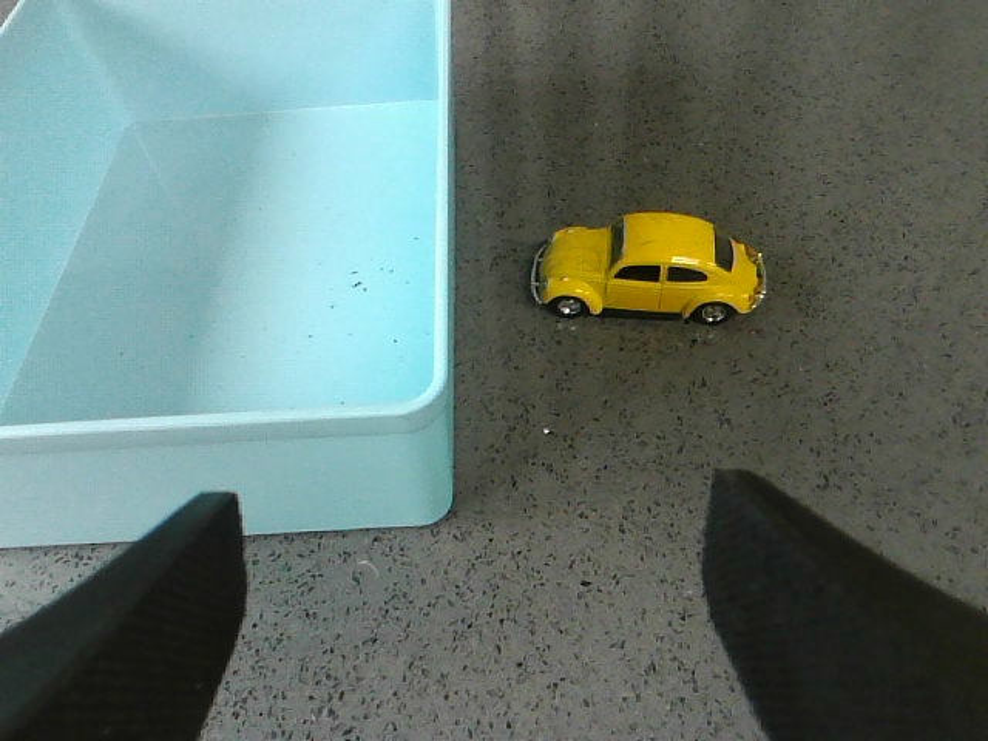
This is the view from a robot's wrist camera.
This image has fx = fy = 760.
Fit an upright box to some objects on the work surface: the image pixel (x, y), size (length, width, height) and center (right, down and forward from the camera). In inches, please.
yellow toy car: [655, 263], [4.3, 1.5, 1.6], [2.9, -1.9, 14.5] in

